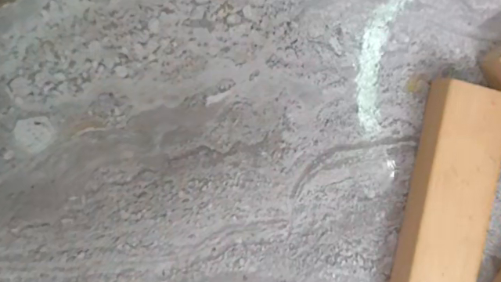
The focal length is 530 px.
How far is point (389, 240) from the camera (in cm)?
18.2
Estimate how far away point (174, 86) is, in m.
0.161
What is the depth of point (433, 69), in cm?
18.3
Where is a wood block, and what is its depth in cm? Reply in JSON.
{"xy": [464, 135], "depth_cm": 17.1}
